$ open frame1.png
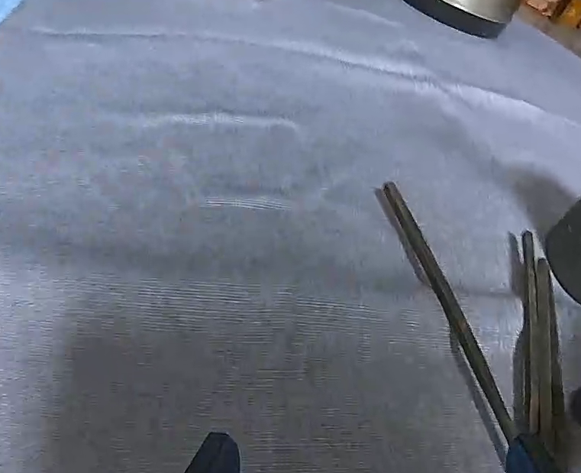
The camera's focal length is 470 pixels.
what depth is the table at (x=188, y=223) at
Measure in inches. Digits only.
8.4
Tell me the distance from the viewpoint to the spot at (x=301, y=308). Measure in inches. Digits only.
7.9
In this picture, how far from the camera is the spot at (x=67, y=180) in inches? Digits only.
8.5
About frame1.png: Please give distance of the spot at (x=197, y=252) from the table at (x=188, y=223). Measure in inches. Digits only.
0.7
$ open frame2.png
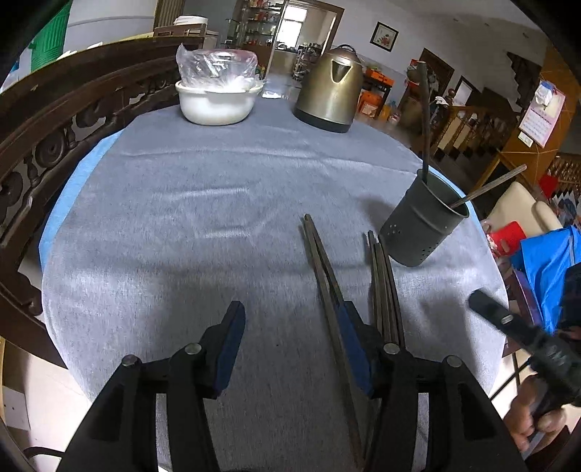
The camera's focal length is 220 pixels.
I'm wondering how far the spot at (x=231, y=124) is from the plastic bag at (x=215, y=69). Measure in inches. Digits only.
4.9
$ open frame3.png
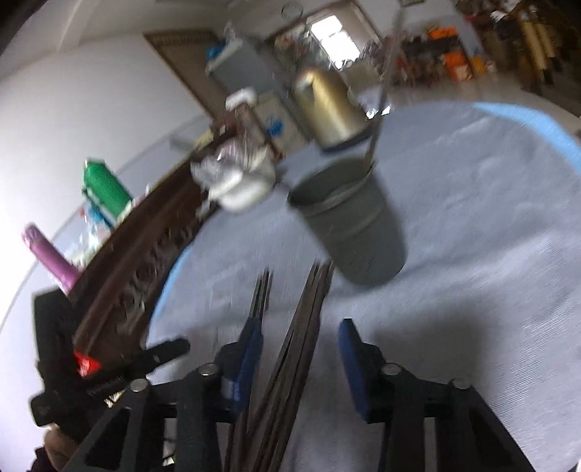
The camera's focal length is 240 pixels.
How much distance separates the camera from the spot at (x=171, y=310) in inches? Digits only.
16.3
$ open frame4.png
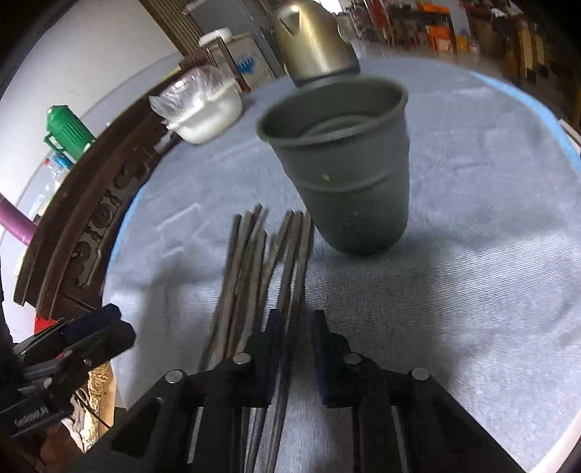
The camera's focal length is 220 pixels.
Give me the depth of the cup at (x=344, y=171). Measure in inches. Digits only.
3.4
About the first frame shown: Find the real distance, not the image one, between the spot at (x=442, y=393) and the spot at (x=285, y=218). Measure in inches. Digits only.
4.3
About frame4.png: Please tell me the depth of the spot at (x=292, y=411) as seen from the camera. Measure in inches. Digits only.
4.6
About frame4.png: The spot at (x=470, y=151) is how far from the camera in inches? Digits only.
5.8
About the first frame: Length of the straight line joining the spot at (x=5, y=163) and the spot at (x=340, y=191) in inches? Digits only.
7.1
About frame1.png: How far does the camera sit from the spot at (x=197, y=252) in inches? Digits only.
8.1
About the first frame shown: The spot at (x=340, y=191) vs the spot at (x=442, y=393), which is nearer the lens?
spot at (x=442, y=393)
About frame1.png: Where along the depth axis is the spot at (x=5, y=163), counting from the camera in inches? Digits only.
8.4
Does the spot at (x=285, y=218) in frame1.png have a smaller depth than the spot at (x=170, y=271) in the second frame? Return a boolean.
false
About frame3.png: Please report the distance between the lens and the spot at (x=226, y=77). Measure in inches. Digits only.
98.2
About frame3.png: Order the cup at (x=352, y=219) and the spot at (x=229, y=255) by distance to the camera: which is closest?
cup at (x=352, y=219)
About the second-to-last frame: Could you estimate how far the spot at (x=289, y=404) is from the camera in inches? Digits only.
6.4
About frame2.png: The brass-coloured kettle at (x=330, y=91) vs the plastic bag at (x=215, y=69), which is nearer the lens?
plastic bag
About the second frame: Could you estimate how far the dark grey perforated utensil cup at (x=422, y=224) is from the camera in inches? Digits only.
8.5
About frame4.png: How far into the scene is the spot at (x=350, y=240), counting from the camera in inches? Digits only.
5.3
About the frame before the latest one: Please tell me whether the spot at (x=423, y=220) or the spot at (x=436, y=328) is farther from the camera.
spot at (x=423, y=220)
